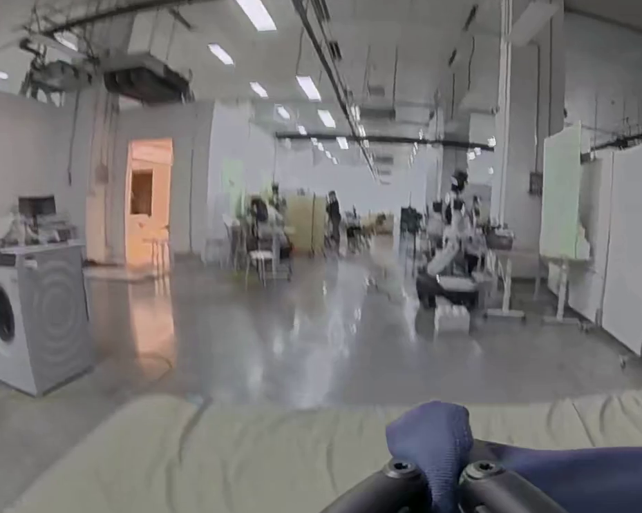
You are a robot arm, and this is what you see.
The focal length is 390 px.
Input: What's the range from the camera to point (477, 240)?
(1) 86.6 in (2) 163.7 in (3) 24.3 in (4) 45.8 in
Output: 2
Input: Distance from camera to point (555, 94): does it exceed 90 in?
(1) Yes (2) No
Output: 1
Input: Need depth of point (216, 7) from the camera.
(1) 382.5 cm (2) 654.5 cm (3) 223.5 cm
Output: 2
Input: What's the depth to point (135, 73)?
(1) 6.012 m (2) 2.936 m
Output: 1
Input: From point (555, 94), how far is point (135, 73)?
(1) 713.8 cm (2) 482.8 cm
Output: 1
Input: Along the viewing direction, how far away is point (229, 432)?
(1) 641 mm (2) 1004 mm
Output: 2
